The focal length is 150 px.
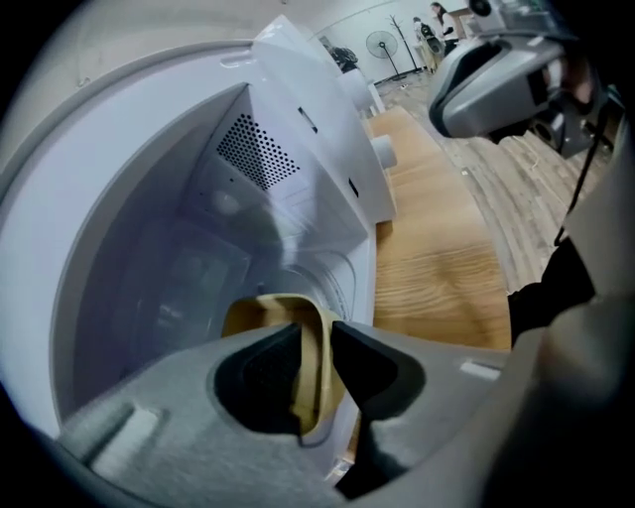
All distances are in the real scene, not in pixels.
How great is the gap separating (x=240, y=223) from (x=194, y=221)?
0.326 feet

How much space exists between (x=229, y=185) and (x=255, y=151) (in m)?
0.056

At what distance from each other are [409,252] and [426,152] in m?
0.216

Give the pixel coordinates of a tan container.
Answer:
(266, 310)

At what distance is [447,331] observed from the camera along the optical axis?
0.116 meters

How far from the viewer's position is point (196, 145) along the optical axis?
0.086m

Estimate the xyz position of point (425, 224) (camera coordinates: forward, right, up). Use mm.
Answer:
(179, 150, 35)

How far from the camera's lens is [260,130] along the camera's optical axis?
79 millimetres

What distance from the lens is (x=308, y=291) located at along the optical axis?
0.191m

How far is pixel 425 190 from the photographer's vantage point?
0.197m

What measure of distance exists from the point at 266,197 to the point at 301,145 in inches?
2.71

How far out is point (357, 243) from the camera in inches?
6.93

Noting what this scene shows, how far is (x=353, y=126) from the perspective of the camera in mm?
101

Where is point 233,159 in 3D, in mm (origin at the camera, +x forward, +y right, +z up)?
(101, -66, 73)

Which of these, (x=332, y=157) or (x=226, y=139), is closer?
(x=226, y=139)

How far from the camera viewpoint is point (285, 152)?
0.093m

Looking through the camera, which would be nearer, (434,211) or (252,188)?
(252,188)

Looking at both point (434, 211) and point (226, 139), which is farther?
point (434, 211)
